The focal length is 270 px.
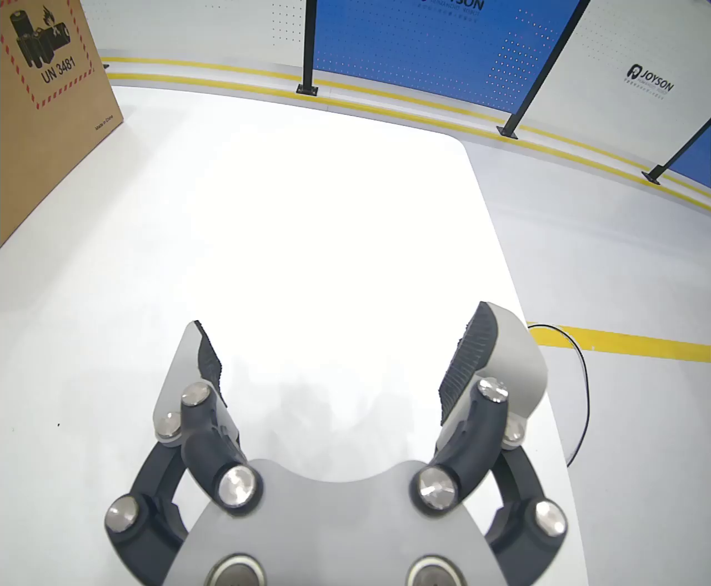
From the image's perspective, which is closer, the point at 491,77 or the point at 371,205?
the point at 371,205

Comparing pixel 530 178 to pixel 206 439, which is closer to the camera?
pixel 206 439

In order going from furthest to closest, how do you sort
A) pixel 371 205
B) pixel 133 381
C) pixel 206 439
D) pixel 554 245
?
1. pixel 554 245
2. pixel 371 205
3. pixel 133 381
4. pixel 206 439

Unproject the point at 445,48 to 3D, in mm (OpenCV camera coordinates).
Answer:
(586, -1514, 1618)

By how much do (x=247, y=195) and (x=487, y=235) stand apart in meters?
0.275

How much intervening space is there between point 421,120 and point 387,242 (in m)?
1.969

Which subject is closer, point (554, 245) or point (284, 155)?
point (284, 155)

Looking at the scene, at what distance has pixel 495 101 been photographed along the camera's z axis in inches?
72.88

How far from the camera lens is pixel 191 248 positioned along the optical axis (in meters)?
0.243

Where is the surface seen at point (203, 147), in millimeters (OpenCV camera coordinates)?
(-185, -172, 323)

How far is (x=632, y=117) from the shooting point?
71.91 inches

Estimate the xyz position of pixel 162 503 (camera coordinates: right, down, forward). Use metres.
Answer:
(-0.049, 0.056, 0.065)

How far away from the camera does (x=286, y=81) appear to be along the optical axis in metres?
1.809

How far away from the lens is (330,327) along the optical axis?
220mm

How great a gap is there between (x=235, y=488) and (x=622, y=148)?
3228 millimetres

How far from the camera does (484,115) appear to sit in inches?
76.72

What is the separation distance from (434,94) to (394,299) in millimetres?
2181

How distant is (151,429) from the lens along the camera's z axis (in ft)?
0.540

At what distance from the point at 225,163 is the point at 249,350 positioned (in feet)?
0.775

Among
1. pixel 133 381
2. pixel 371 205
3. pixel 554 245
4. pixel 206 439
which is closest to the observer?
pixel 206 439

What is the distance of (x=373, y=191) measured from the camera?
12.77 inches

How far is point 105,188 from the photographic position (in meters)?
0.261

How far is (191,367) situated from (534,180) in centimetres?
217.9
